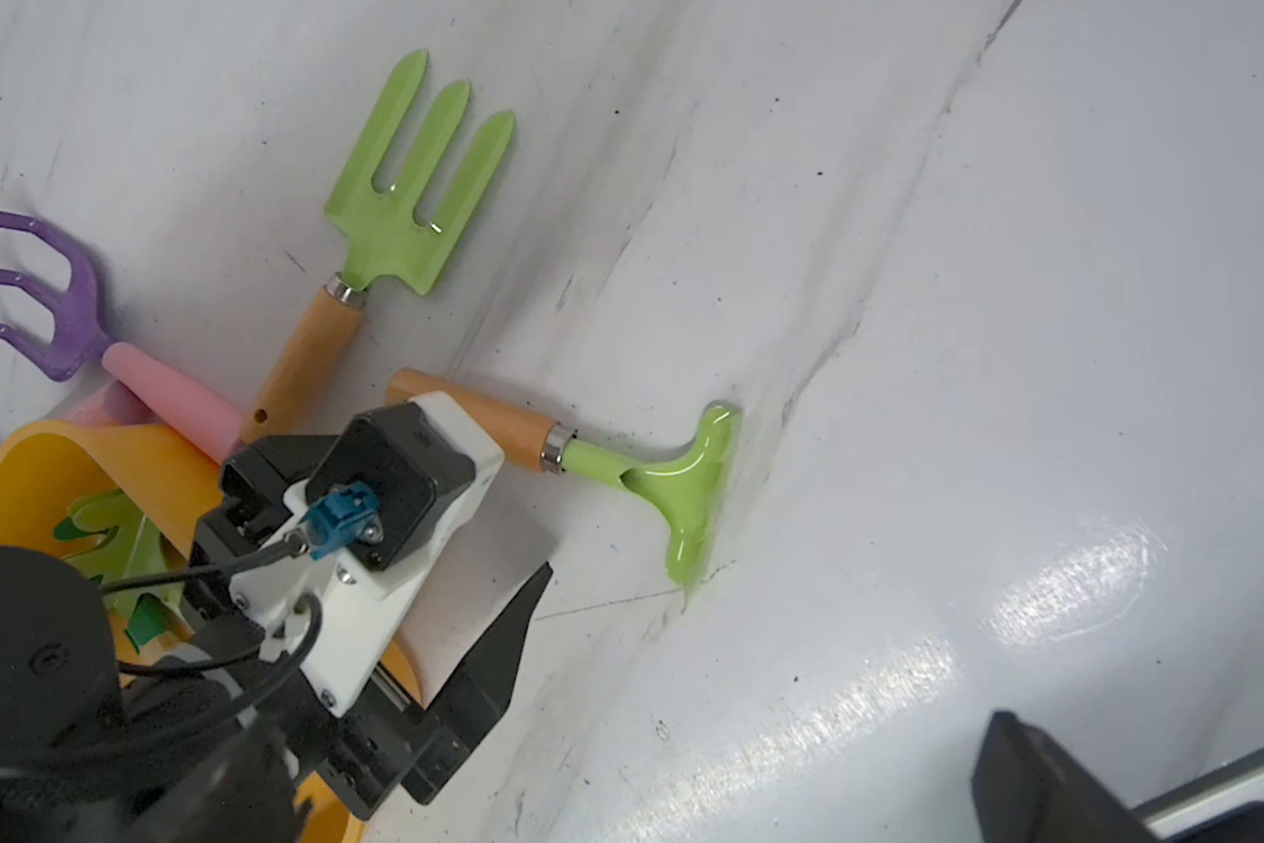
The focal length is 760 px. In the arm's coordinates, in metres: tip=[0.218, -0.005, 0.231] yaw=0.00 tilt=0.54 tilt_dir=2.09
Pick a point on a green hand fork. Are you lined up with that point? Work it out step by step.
Green hand fork: at (408, 190)
Going straight down, the gripper lands at: (807, 471)
Offset right in the image: about -0.183 m
Offset up in the image: about 0.114 m
Image right, in the arm's axes = (cos(yaw), sin(yaw)) = (cos(0.00), sin(0.00)) = (1.000, 0.000)
Image up, in the arm's axes = (-sin(yaw), cos(yaw)) = (0.000, 1.000)
Move = offset right * image right + offset up * image up = -0.183 * (1.000, 0.000) + 0.114 * (0.000, 1.000) = (-0.183, 0.114) m
New position = tip + move = (0.218, -0.005) + (-0.183, 0.114) = (0.035, 0.109) m
Length of the move = sqrt((-0.183)^2 + 0.114^2) = 0.216 m
Lined up (within 0.02 m)? 0.216 >= 0.02, so no
